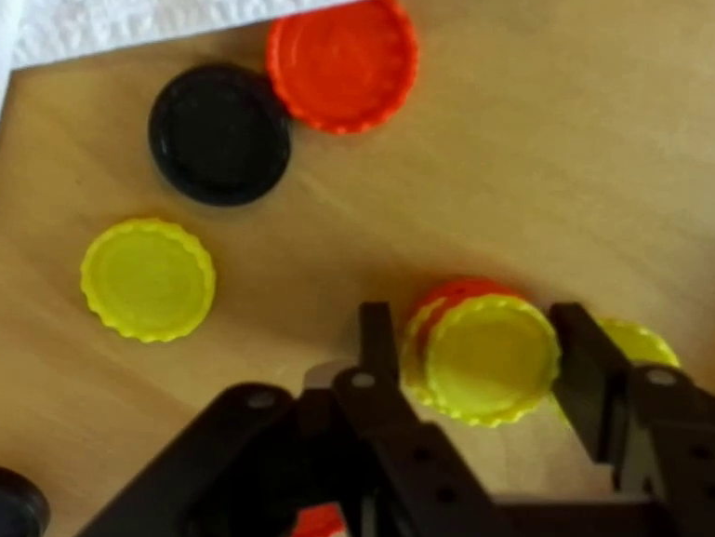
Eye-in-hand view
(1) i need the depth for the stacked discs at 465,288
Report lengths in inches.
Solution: 6.4 inches
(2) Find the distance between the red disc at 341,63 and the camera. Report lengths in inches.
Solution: 5.7 inches
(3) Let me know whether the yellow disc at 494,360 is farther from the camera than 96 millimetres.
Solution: yep
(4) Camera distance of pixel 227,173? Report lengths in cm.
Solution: 15.4 centimetres
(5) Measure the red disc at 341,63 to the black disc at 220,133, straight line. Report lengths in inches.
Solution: 1.2 inches
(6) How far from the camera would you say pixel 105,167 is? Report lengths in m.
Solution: 0.158 metres
